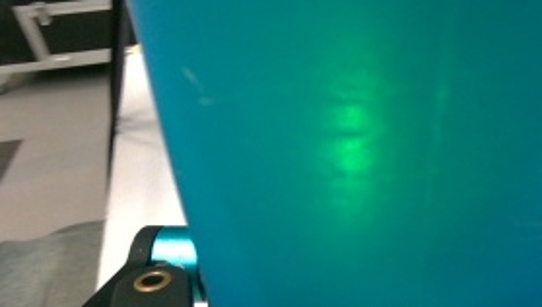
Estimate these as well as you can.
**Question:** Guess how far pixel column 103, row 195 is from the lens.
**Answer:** 1.26m

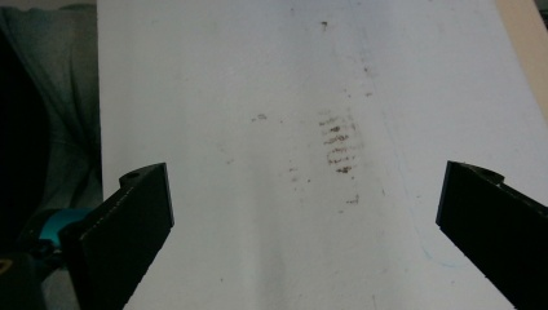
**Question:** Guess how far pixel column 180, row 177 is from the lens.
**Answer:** 0.28m

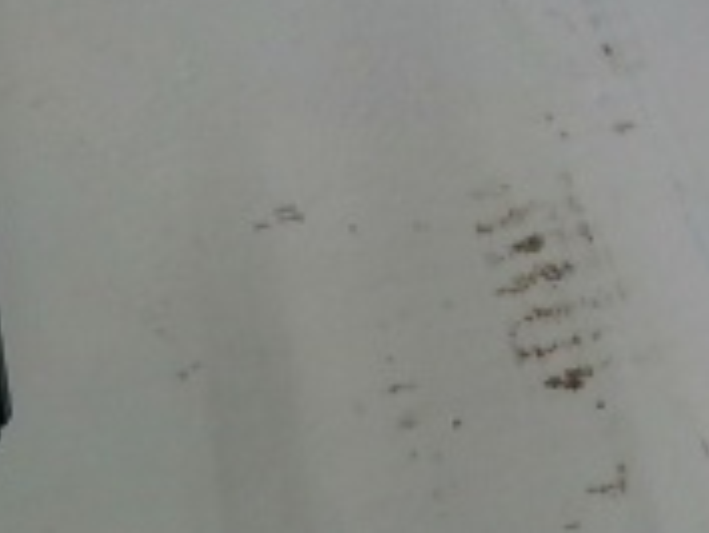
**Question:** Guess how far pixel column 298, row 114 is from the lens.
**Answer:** 0.30m

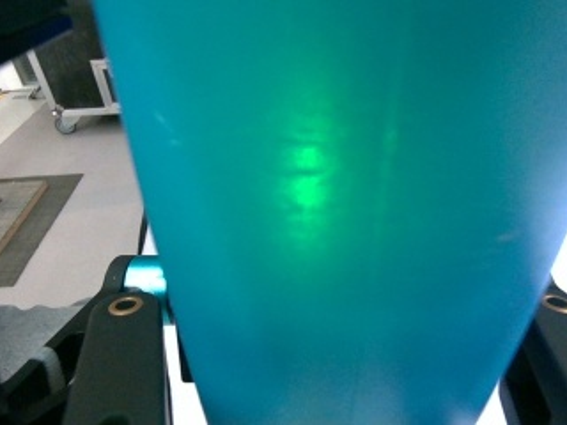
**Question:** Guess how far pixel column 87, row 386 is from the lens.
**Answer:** 0.06m

